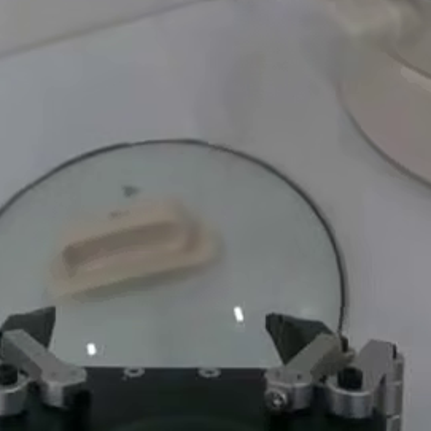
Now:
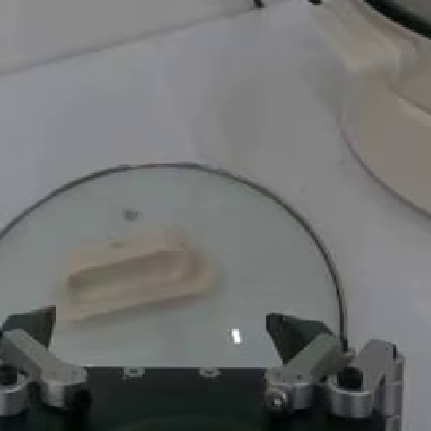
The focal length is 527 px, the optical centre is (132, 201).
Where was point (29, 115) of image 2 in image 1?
[27, 95]
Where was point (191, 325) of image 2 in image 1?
[190, 297]
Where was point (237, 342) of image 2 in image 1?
[239, 320]
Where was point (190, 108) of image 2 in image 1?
[189, 85]
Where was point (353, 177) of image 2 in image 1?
[355, 149]
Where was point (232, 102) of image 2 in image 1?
[233, 78]
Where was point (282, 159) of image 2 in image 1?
[282, 134]
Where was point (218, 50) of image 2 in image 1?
[218, 27]
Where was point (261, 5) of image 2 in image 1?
out of view
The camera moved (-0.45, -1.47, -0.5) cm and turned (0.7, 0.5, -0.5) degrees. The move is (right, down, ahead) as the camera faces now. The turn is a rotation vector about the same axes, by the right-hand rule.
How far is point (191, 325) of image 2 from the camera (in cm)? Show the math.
Match in image 1: (190, 297)
Lens distortion: small
With the camera's turn undone = (190, 297) rotated by (-0.7, -0.5, 0.5) degrees = (185, 304)
Disparity in y = 304 − 325 = -21 px
Pixels from centre = 304 − 201 = 103 px
Depth = (focal length × move down − pixels from centre × move ahead) ÷ disparity = (527 × (-1.47) − 103 × (-0.5)) ÷ (-21) = (-774.69 − (-51.5)) ÷ (-21) = -723.19 ÷ (-21) = 34.4 cm
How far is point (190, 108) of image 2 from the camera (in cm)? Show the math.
Match in image 1: (189, 85)
Lens distortion: small
With the camera's turn undone = (189, 85) rotated by (-0.7, -0.5, 0.5) degrees = (185, 92)
Disparity in y = 92 − 108 = -16 px
Pixels from centre = 92 − 201 = -109 px
Depth = (focal length × move down − pixels from centre × move ahead) ÷ disparity = (527 × (-1.47) − (-109) × (-0.5)) ÷ (-16) = (-774.69 − 54.5) ÷ (-16) = -829.19 ÷ (-16) = 51.8 cm
